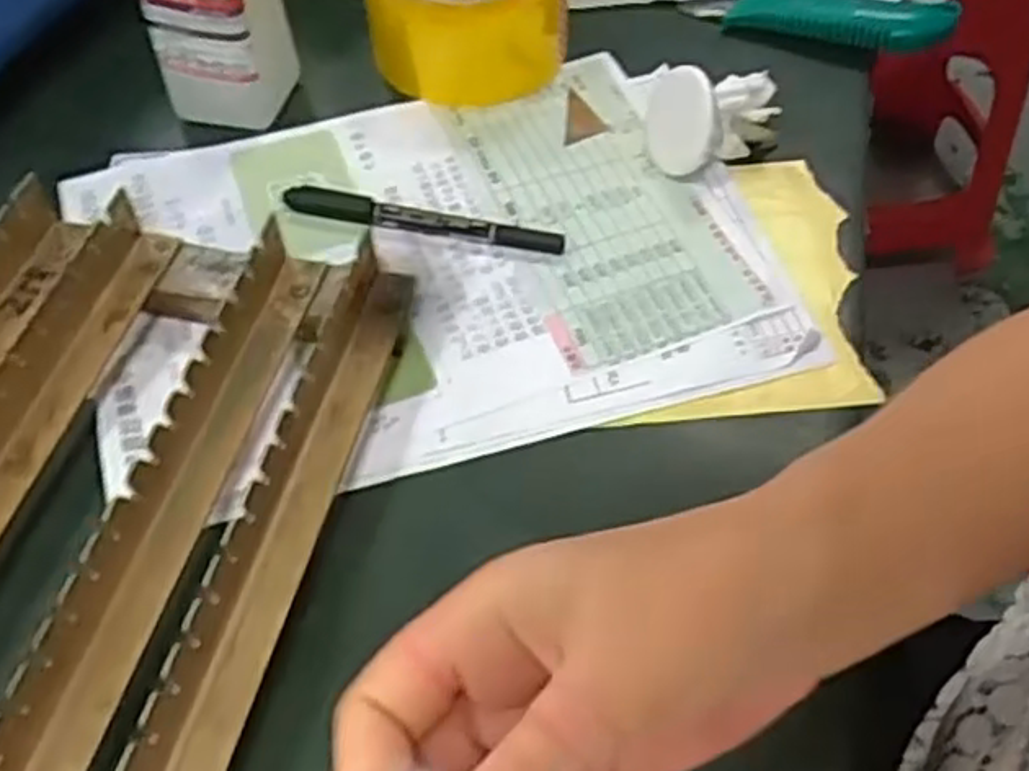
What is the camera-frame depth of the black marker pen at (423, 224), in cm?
49.2
